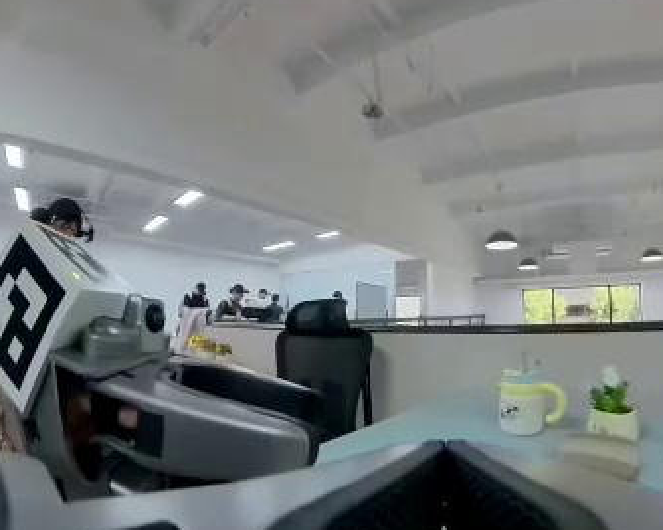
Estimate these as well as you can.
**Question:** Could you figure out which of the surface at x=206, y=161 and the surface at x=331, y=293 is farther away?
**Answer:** surface at x=331, y=293

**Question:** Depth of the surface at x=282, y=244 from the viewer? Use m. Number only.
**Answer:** 6.18

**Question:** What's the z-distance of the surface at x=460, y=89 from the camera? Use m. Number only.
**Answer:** 3.14

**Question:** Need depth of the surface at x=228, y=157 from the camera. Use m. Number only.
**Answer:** 3.15

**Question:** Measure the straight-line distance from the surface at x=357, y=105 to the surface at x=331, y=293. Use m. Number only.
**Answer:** 3.45

